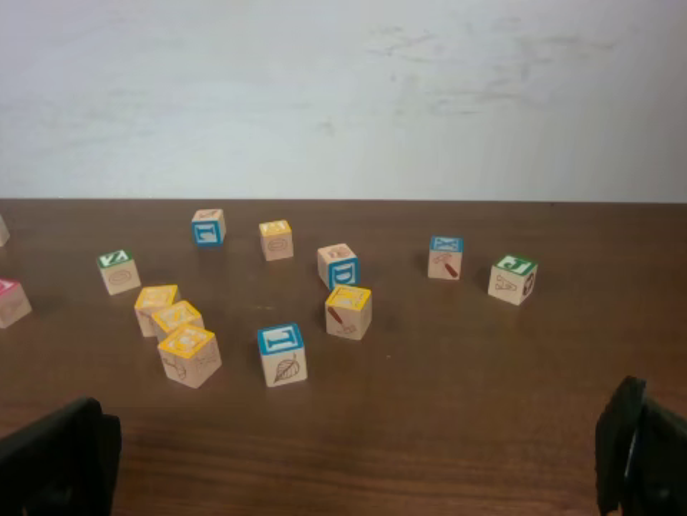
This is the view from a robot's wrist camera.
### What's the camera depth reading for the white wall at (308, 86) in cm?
~56.8 cm

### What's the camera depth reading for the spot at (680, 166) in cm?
~59.1 cm

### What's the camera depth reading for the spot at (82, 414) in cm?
~8.1 cm

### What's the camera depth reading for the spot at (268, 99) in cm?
~58.0 cm

